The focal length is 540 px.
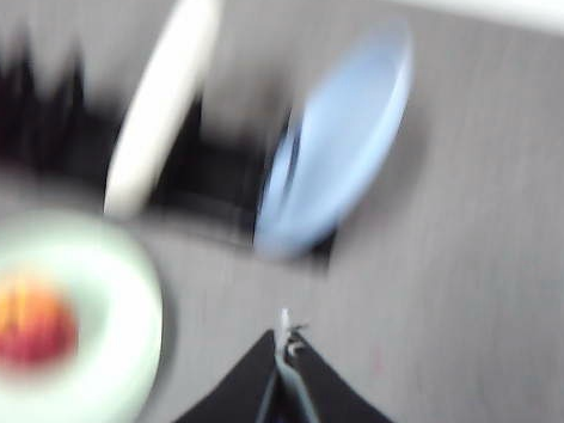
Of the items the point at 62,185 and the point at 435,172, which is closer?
the point at 62,185

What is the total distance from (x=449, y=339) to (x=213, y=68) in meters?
0.416

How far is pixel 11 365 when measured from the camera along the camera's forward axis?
0.378 m

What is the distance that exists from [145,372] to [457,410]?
0.847ft

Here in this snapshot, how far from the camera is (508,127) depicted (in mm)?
639

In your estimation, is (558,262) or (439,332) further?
(558,262)

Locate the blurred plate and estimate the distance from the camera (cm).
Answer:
(120, 350), 45.0 cm

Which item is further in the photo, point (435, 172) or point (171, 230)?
point (435, 172)

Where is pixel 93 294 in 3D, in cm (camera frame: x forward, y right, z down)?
(47.8, -16.8, 7.4)

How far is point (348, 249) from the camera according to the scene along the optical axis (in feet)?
1.734

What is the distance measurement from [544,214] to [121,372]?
1.461 ft

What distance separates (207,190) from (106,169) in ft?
0.345

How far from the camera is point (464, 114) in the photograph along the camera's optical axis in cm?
64.7

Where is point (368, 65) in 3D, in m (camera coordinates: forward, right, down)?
(0.485, 0.077, -0.129)

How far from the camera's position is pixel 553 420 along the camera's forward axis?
44.1 cm

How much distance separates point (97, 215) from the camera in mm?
533

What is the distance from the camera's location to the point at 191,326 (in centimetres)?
47.3

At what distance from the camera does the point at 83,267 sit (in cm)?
48.6
